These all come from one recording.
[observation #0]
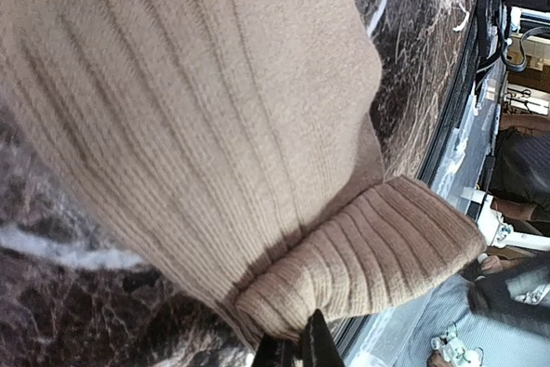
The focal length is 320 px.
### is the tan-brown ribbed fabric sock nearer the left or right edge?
left

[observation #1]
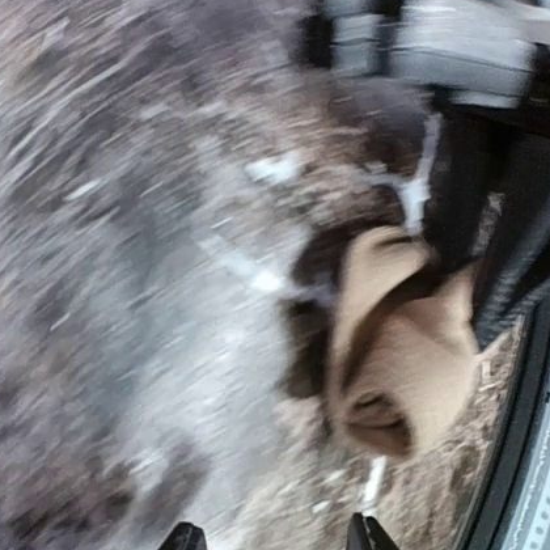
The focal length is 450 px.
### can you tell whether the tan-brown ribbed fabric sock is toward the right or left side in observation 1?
right

